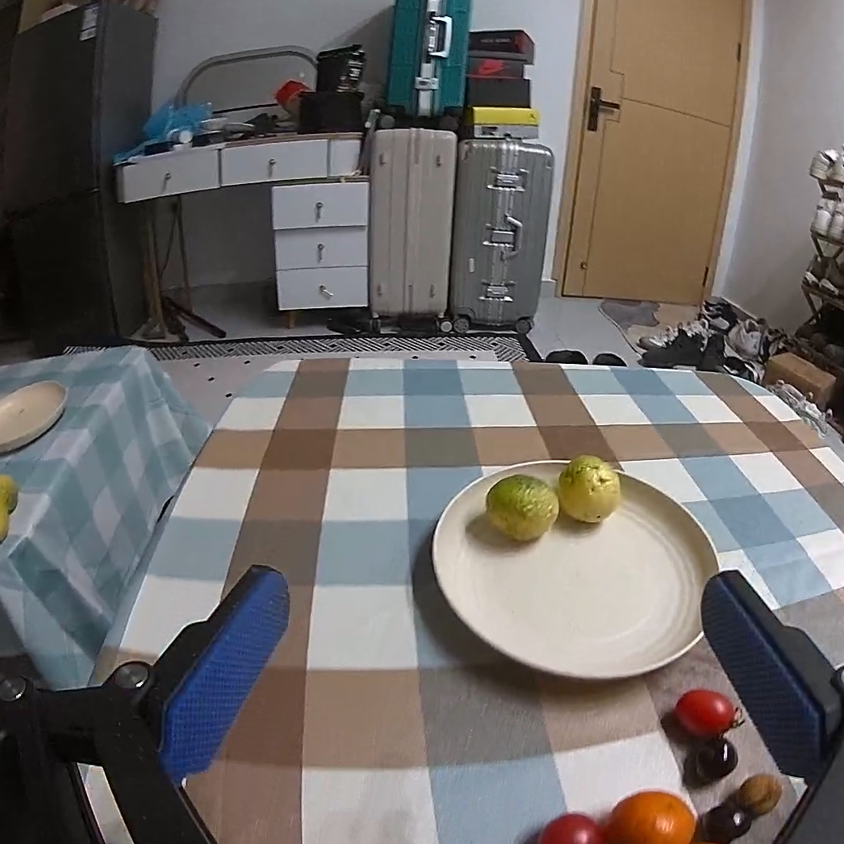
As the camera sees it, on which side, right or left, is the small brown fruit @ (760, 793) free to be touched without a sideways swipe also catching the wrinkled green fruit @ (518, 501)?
right
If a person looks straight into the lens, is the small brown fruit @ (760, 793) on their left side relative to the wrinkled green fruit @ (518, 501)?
yes
